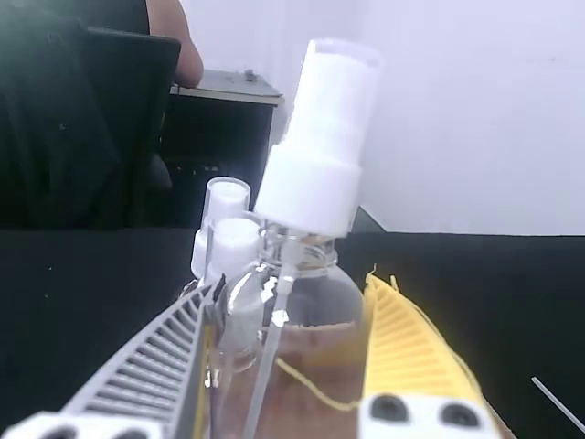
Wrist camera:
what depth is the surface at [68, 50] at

51.0 centimetres

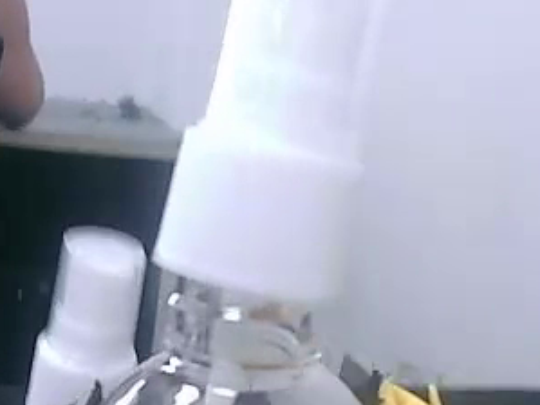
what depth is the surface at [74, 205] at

164.2 centimetres

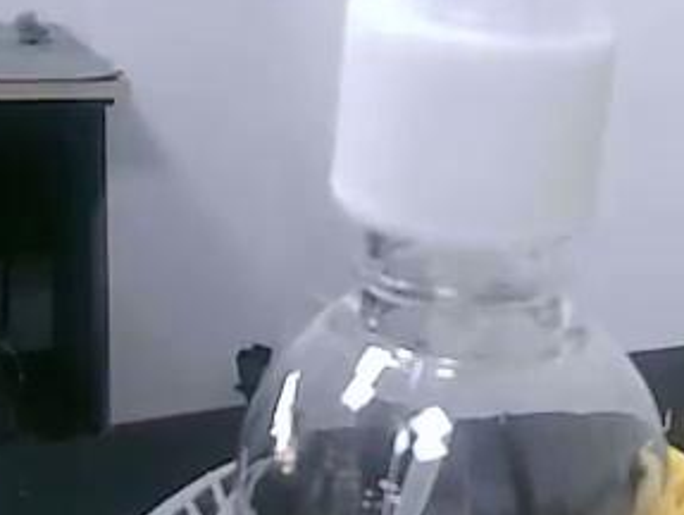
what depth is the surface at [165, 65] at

172.5 centimetres

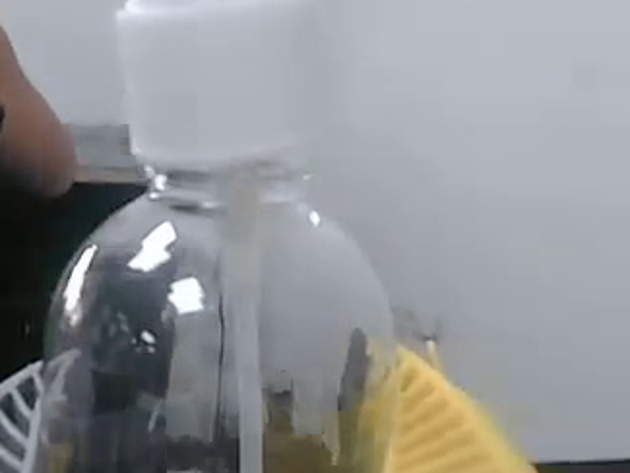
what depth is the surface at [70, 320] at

10.3 centimetres

